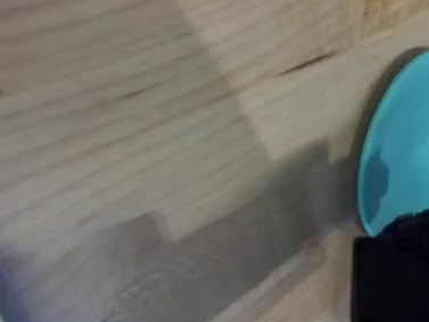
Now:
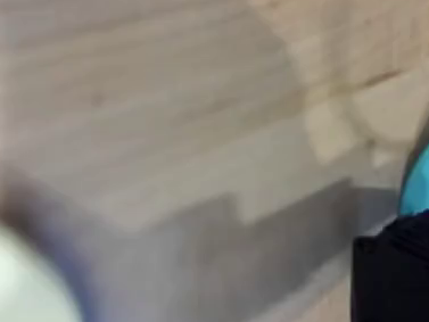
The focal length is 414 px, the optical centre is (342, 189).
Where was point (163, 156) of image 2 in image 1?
[76, 148]
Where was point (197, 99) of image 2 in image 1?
[106, 89]
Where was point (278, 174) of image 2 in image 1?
[211, 162]
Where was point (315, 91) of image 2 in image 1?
[240, 77]
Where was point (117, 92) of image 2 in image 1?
[13, 85]
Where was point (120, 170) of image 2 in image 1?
[29, 163]
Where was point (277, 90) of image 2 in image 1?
[195, 77]
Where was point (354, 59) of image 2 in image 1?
[279, 43]
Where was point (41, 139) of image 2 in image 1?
out of view
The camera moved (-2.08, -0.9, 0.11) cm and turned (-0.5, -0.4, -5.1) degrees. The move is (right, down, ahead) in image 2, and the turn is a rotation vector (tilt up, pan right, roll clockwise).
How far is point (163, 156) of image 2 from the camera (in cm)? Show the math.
Same point in image 1: (76, 148)
Lens distortion: small
Without the rotation = (76, 148) rotated by (0.5, 0.4, 5.1) degrees = (85, 121)
Disparity in x = 85 - 163 = -78 px
Pixels from centre = 85 - 342 = -257 px
Depth = (focal length × move right - pixels from centre × move ahead) / disparity = (414 × (-2.08) - (-257) × 0.11) / (-78) = (-861.12 - (-28.27)) / (-78) = -832.85 / (-78) = 10.7 cm
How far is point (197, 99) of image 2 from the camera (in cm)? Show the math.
Same point in image 1: (106, 89)
Lens distortion: small
Without the rotation = (106, 89) rotated by (0.5, 0.4, 5.1) degrees = (119, 65)
Disparity in x = 119 - 197 = -78 px
Pixels from centre = 119 - 342 = -223 px
Depth = (focal length × move right - pixels from centre × move ahead) / disparity = (414 × (-2.08) - (-223) × 0.11) / (-78) = (-861.12 - (-24.53)) / (-78) = -836.59 / (-78) = 10.7 cm
